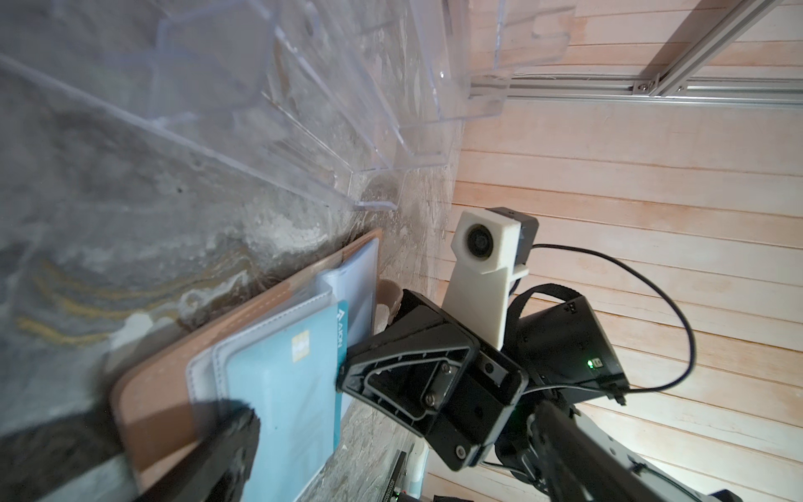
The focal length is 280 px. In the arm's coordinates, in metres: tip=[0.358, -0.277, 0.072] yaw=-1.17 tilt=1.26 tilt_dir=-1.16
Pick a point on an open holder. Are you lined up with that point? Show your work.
Open holder: pixel (157, 391)
Spot straight below the gripper: (286, 382)
Offset right in the picture ≈ -0.033 m
Offset up in the picture ≈ 0.030 m (measured in the arm's xy plane; from this camera angle, the point appears below the landing spot)
Picture right, in the arm's axes = (cos(yaw), sin(yaw)) = (cos(-1.17), sin(-1.17)) = (0.390, -0.921)
Picture up, in the arm's axes = (-sin(yaw), cos(yaw)) = (0.921, 0.390)
Move = offset right × picture right + offset up × picture up = -0.033 × (0.390, -0.921) + 0.030 × (0.921, 0.390) = (0.015, 0.042) m
Target = tip + move = (0.358, -0.277) + (0.015, 0.042) = (0.373, -0.235) m
Distance to move = √(0.015² + 0.042²) = 0.045 m
Lined up (within 0.02 m)? 0.045 ≥ 0.02, so no
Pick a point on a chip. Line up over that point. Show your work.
Chip: pixel (300, 346)
Spot straight below the gripper: (286, 382)
Offset right in the picture ≈ 0.010 m
Offset up in the picture ≈ 0.008 m
Picture right, in the arm's axes = (cos(yaw), sin(yaw)) = (cos(-1.17), sin(-1.17)) = (0.390, -0.921)
Picture up, in the arm's axes = (-sin(yaw), cos(yaw)) = (0.921, 0.390)
Move = offset right × picture right + offset up × picture up = 0.010 × (0.390, -0.921) + 0.008 × (0.921, 0.390) = (0.011, -0.006) m
Target = tip + move = (0.358, -0.277) + (0.011, -0.006) = (0.369, -0.283) m
Distance to move = √(0.011² + (-0.006)²) = 0.013 m
Already lined up (within 0.02 m)? 0.013 < 0.02, so yes
